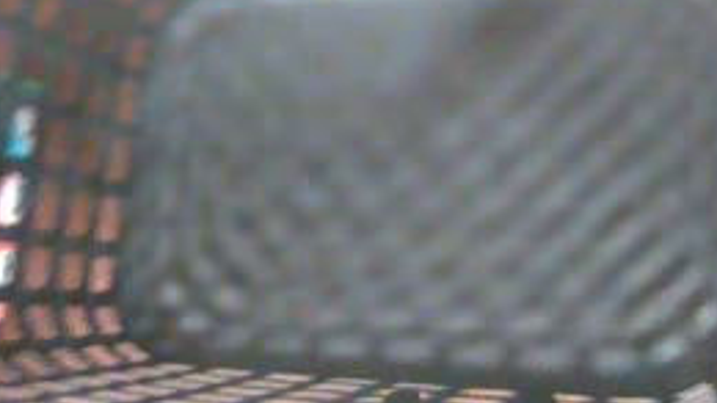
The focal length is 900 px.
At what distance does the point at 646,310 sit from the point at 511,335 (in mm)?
71

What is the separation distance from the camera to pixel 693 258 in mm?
441

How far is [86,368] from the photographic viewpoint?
0.498 metres

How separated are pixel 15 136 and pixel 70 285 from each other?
9.3 cm

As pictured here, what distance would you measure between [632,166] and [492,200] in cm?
7.8

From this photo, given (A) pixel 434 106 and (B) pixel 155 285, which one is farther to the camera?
(B) pixel 155 285

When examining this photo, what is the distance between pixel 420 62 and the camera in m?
0.519

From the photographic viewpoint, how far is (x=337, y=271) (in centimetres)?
51.8

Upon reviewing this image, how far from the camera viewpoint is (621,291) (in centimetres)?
45.2

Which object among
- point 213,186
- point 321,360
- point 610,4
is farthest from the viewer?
point 213,186

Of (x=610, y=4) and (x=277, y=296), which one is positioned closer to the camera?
(x=610, y=4)

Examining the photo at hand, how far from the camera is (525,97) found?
0.491 metres

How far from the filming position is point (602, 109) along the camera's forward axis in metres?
0.471

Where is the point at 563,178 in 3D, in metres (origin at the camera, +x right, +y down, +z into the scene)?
(0.111, -0.012, 0.474)

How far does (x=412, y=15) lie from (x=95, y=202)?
221 mm

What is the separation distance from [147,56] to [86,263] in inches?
5.23

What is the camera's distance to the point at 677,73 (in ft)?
1.503

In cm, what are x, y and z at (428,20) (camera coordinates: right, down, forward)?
(4.2, -10.7, 52.1)

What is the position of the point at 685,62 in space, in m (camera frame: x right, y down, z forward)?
(0.176, -0.074, 0.458)

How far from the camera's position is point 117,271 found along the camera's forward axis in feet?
1.889

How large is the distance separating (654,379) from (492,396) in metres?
0.081

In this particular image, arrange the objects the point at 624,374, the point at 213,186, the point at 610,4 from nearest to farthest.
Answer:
1. the point at 624,374
2. the point at 610,4
3. the point at 213,186

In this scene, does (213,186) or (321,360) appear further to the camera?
(213,186)
